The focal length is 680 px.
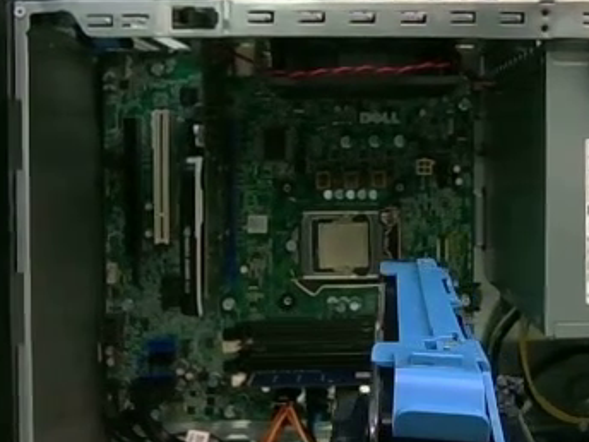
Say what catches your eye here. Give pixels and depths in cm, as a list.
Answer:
- motherboard (338, 184): 44.9 cm
- blue rail (437, 396): 13.0 cm

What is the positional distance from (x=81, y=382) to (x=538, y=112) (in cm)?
30.3

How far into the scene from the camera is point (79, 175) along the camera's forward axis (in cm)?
41.1

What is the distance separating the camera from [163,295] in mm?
463

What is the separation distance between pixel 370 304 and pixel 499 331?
0.287 feet

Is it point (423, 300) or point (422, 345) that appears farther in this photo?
point (423, 300)

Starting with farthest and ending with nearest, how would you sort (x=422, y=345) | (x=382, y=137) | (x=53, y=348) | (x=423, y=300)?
(x=382, y=137), (x=53, y=348), (x=423, y=300), (x=422, y=345)

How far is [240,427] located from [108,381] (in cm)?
9.1

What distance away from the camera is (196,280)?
1.279 feet

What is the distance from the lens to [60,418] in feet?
1.25

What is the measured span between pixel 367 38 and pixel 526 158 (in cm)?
11.1

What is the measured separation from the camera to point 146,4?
0.964 ft

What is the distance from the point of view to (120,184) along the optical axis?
46.0cm

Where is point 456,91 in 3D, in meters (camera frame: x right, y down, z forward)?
(0.108, -0.086, 0.440)

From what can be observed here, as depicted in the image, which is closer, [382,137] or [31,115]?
[31,115]

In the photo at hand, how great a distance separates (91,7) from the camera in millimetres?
295

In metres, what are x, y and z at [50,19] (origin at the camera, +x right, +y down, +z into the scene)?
(-0.109, -0.091, 0.313)

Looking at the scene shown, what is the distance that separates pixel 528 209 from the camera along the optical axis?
0.34 metres
